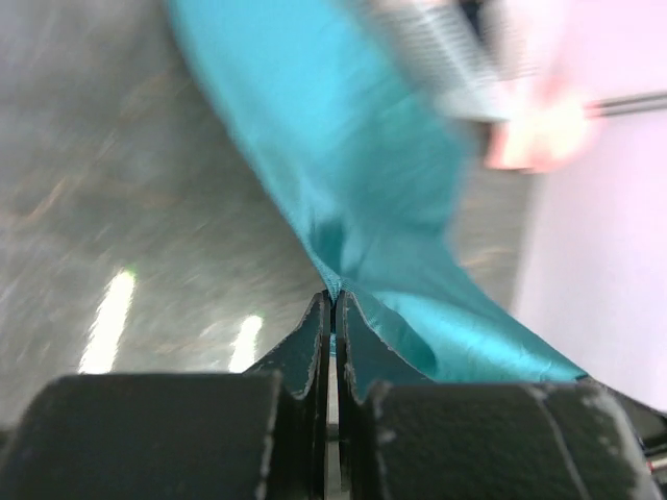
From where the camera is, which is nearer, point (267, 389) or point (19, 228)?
point (267, 389)

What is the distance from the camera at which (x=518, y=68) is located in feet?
1.981

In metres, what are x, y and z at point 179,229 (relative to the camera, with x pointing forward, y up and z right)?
(0.352, 0.019, -0.138)

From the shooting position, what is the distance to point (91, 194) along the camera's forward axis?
0.302 metres

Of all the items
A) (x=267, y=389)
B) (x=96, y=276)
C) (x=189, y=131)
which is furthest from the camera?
(x=189, y=131)

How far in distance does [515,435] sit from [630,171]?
99.6cm

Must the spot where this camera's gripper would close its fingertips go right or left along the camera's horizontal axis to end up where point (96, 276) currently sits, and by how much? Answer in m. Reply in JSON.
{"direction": "left", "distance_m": 0.184}

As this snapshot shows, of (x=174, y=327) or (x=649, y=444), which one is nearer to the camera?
(x=174, y=327)

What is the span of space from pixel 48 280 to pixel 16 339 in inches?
1.70

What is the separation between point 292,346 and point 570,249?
0.905 meters

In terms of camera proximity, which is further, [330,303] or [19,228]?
[19,228]

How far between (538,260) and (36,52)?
0.897m

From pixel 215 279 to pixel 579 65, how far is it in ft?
2.690

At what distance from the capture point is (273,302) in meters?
0.427

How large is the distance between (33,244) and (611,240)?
0.921 meters

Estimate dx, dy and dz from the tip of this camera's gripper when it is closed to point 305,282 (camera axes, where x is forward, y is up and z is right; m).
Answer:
(0.306, -0.016, -0.036)

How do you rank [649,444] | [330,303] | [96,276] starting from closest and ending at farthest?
[330,303], [96,276], [649,444]

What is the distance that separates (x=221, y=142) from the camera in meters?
0.373

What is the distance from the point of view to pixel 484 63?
62.2 centimetres

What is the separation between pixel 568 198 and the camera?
88.5cm

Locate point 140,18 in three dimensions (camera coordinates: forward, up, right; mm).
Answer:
(317, 184, -157)

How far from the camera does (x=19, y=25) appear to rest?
0.267 meters

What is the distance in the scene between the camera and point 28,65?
0.891ft

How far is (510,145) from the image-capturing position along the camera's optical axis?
729mm

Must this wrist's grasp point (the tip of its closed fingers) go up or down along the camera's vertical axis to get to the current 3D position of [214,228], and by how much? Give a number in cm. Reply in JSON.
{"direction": "up", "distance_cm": 4.0}

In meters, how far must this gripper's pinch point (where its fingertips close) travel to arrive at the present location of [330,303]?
0.015

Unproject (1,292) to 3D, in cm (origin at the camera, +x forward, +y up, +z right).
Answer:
(27.0, -2.7, -22.6)
